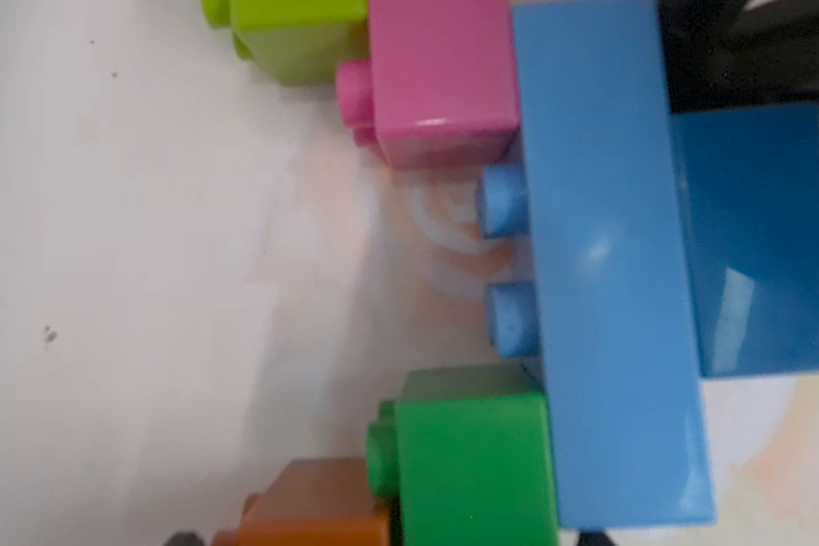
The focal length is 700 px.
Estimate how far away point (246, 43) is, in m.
0.113
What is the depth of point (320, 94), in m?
0.134
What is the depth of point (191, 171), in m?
0.134
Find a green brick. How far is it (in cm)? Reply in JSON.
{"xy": [460, 438], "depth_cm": 9.4}
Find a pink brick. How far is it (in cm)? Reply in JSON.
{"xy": [426, 99], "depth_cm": 10.2}
